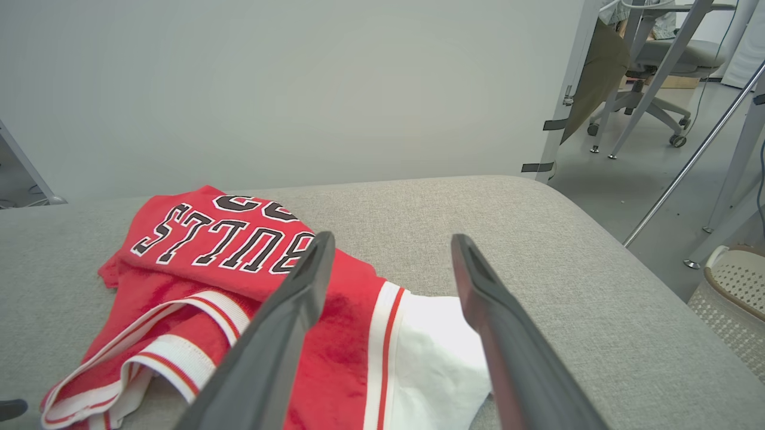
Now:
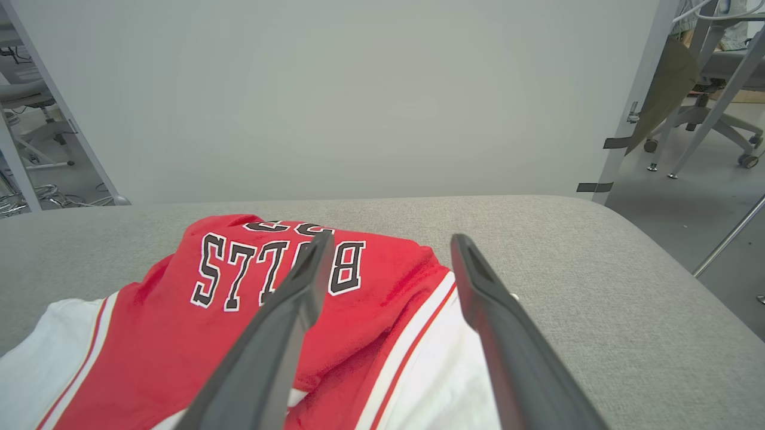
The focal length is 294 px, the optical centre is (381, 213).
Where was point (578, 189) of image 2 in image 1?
[523, 169]
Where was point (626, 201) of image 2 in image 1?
[569, 181]
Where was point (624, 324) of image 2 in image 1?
[551, 284]
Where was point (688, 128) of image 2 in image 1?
[626, 112]
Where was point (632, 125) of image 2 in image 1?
[568, 108]
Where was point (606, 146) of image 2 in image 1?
[545, 128]
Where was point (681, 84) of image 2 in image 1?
[615, 70]
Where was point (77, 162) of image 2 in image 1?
[5, 163]
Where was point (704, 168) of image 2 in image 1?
[639, 149]
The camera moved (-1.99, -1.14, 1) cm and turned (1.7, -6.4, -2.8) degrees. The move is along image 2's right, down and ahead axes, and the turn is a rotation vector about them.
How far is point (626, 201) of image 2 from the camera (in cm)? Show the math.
Match in image 1: (569, 181)
Lens distortion: small
Without the rotation = (569, 181) rotated by (-1.7, 6.4, 2.8) degrees = (620, 198)
Parallax in x = 620 - 626 = -6 px, too small to triangulate
Depth: about 112.6 cm
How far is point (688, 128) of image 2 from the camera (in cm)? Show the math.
Match in image 1: (626, 112)
Lens distortion: too large to triangulate
Depth: about 158.7 cm
